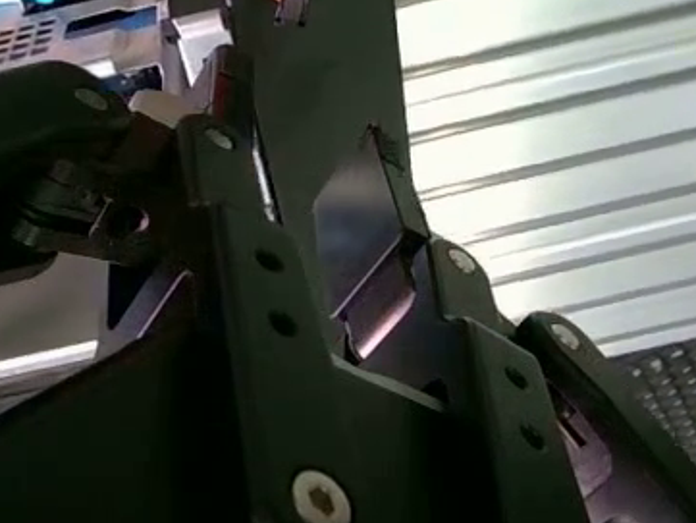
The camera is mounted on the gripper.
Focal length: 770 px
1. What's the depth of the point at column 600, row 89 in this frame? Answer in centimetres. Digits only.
42
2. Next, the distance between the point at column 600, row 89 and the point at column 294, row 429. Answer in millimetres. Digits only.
385
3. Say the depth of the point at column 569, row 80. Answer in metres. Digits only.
0.41
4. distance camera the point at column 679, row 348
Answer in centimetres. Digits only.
65
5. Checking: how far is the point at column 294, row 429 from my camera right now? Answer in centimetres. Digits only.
7
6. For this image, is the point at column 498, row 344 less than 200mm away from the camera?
Yes.
